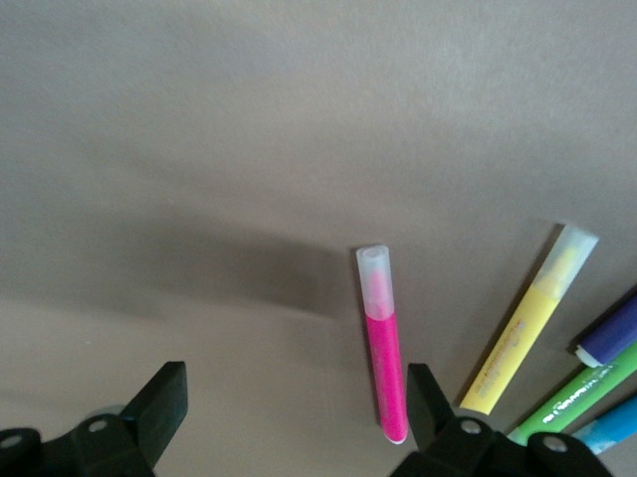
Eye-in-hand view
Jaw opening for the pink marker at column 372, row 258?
1.5 cm.
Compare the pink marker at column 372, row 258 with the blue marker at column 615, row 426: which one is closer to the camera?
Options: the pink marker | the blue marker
the pink marker
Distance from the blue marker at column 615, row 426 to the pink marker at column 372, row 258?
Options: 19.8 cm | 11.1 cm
19.8 cm
